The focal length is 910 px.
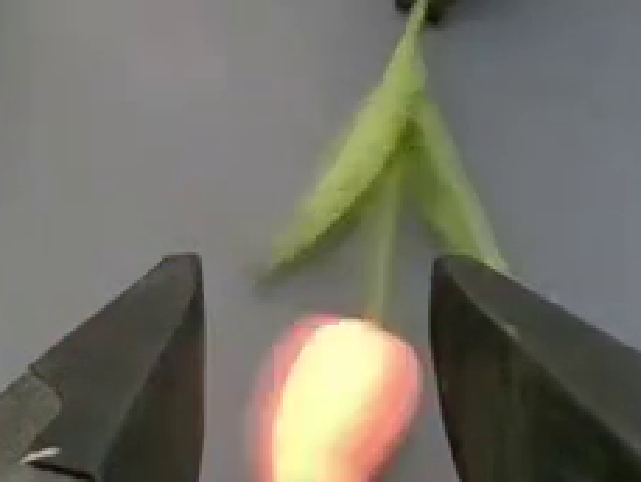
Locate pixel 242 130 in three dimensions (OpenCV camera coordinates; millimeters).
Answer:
(-25, -34, 276)

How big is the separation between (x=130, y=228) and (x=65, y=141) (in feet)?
0.11

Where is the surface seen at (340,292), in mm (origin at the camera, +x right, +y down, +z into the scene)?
(5, 14, 258)

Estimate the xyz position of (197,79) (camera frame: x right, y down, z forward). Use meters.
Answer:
(-0.039, -0.051, 0.281)

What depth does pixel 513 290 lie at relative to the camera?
97 mm

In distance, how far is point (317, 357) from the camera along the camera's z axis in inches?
8.94

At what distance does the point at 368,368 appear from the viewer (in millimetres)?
225

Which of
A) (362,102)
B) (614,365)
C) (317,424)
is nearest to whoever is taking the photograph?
(614,365)

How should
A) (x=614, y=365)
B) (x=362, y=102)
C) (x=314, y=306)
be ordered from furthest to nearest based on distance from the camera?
(x=362, y=102) → (x=314, y=306) → (x=614, y=365)

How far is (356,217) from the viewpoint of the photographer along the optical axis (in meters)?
0.27

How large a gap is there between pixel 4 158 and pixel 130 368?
0.634 feet

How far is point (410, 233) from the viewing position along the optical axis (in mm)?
272

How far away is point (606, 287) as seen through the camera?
28.2cm

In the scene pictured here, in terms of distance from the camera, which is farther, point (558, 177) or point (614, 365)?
point (558, 177)

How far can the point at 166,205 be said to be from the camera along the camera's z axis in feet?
0.84

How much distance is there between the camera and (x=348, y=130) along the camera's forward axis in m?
0.29

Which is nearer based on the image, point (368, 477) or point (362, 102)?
point (368, 477)

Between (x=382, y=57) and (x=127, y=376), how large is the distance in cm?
24.6

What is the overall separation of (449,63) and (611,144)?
2.37 inches

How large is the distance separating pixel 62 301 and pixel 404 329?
0.09 meters

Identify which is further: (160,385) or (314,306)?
(314,306)

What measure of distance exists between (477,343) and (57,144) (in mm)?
192

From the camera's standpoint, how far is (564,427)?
0.07 meters
